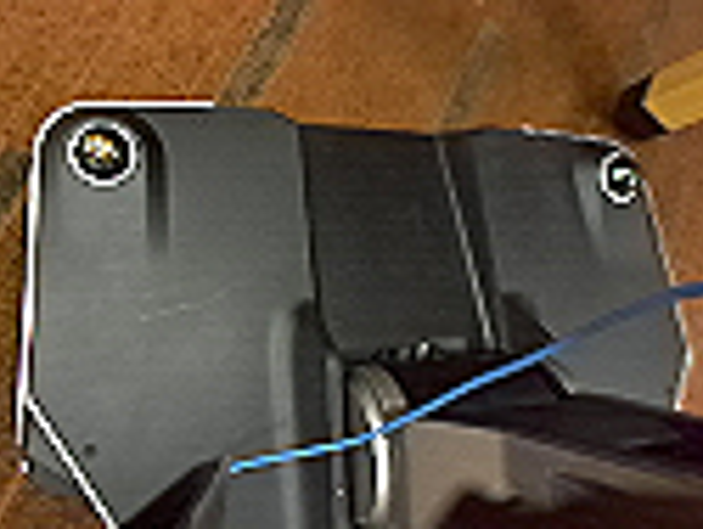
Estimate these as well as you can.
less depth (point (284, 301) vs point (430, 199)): point (284, 301)
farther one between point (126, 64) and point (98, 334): point (126, 64)
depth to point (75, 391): 36 centimeters
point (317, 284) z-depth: 44 centimeters
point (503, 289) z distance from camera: 52 centimeters
